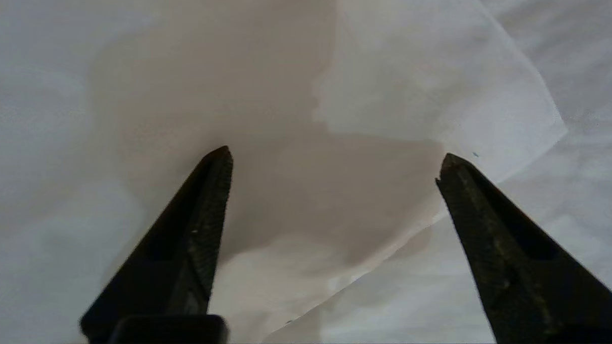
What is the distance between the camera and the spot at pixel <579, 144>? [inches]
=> 6
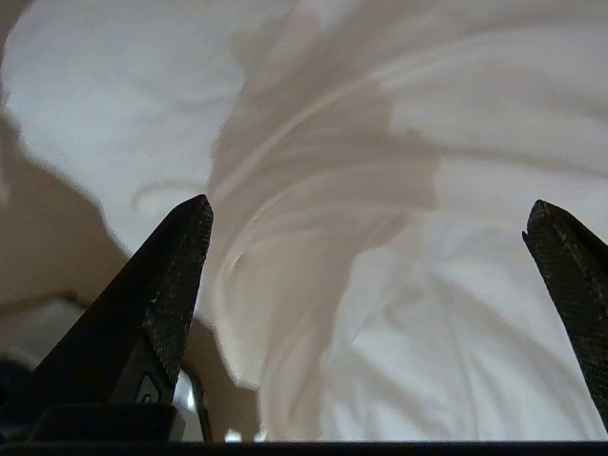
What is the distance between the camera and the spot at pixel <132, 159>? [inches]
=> 15
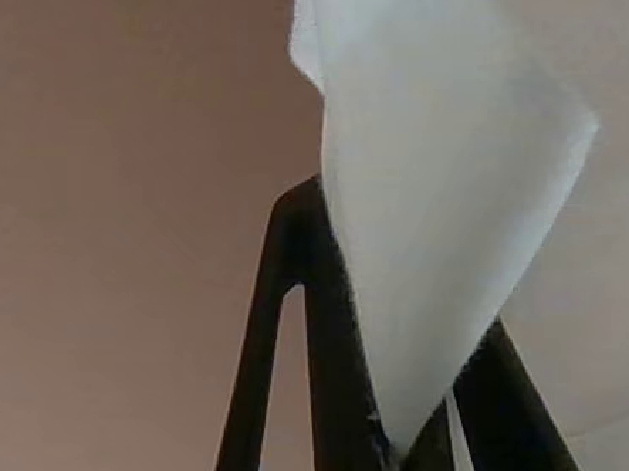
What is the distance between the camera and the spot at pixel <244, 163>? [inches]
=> 49
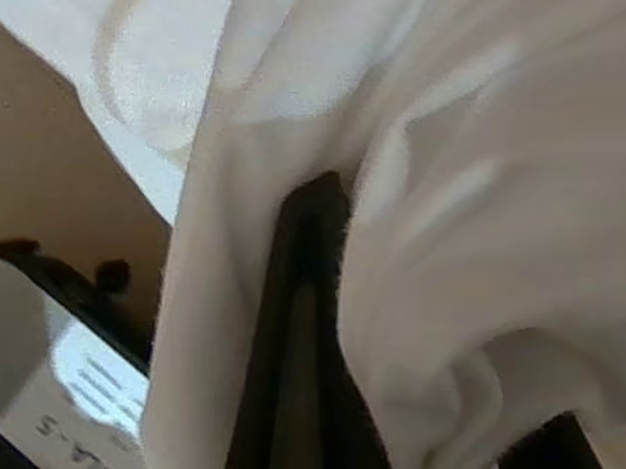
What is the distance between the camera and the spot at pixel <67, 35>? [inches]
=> 11
